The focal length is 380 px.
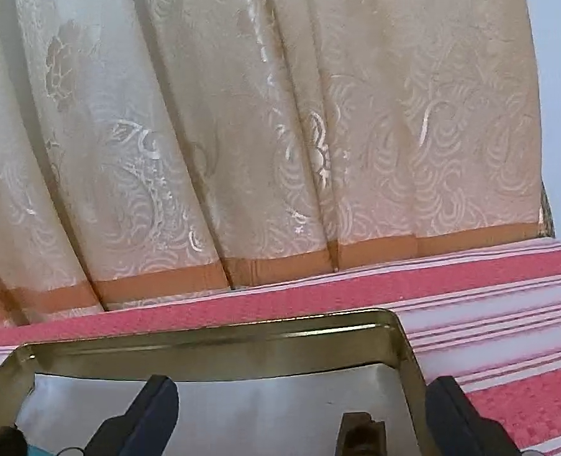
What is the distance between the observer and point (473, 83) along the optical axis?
0.31 meters

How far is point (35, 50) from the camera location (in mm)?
302

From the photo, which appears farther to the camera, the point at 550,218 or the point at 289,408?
the point at 550,218

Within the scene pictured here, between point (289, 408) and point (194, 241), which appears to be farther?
point (194, 241)

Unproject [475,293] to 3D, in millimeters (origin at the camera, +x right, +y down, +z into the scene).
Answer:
(171, 54, 300)

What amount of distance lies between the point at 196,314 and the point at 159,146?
162mm

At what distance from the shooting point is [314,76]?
1.029 feet

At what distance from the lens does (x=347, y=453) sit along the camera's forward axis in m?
0.15

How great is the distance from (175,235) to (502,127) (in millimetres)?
341

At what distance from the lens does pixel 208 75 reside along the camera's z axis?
0.32 m

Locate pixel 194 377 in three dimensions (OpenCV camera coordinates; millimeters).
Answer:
(-60, 101, 243)

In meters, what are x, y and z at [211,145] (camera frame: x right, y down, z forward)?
(-0.065, -0.078, 0.351)

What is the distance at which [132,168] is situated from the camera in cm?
34.1

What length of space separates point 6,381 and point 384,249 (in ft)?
1.20

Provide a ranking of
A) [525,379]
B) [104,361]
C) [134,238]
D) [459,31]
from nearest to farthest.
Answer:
[525,379] → [104,361] → [459,31] → [134,238]

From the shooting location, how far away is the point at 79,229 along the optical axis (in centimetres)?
37.0

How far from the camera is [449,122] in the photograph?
0.33 metres

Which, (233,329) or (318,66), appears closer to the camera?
(233,329)

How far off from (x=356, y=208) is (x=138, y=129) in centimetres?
21.5

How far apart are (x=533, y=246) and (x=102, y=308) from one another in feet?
1.62

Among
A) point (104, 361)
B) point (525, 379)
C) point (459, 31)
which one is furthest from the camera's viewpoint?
point (459, 31)

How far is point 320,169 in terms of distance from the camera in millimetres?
347

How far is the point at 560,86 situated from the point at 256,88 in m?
0.39
